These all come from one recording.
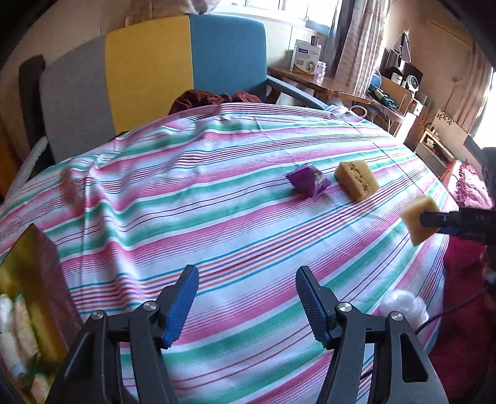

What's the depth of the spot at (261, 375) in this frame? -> 119mm
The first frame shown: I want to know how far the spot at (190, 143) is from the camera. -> 294mm
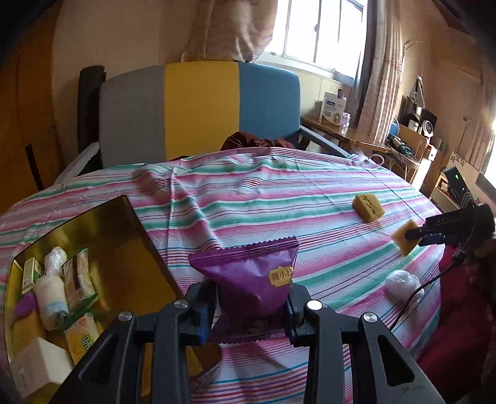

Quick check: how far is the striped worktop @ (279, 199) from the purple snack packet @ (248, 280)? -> 310mm
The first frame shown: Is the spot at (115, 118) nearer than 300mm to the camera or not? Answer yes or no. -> no
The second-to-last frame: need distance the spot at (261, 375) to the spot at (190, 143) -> 328mm
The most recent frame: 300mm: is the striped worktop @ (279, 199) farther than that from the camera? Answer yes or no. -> yes
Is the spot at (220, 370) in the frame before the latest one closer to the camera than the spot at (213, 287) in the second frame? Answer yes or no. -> no
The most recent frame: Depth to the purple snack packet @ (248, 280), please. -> 84mm
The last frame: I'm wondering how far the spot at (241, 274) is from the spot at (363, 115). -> 1790mm
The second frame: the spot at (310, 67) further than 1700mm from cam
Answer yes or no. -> no
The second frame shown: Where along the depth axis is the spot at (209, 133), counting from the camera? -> 875mm
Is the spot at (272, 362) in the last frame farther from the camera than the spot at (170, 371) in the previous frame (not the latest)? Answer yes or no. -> yes
